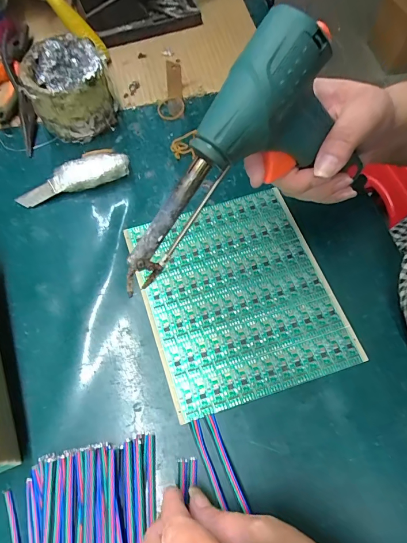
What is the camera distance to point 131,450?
23.8cm

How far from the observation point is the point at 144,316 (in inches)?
11.69

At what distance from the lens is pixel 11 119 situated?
397 millimetres

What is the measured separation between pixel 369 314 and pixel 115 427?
0.781 ft

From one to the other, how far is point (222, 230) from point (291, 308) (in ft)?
0.340

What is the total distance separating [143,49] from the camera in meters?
0.468

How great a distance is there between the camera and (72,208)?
36.2cm

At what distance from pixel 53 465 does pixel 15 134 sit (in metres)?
0.359

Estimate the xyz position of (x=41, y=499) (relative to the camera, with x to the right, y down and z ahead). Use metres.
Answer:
(-0.113, 0.160, 0.215)

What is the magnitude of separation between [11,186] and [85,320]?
0.601ft

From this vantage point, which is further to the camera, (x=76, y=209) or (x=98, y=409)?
(x=76, y=209)

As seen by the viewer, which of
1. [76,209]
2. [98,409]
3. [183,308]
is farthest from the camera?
[76,209]

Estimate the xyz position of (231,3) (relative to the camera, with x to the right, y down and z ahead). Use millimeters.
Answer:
(40, -382, 535)

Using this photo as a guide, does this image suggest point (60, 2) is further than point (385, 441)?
Yes

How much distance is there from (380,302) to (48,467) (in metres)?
0.302

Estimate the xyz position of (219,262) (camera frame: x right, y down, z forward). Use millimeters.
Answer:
(15, -7, 324)

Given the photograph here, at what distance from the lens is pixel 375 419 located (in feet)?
0.840

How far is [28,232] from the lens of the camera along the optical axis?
0.343m

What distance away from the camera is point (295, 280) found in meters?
0.314

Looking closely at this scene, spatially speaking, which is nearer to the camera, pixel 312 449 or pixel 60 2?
pixel 312 449

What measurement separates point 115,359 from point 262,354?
126 millimetres

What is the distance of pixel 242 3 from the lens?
1.764ft

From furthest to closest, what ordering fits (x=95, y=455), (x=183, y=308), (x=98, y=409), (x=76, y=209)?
(x=76, y=209), (x=183, y=308), (x=98, y=409), (x=95, y=455)
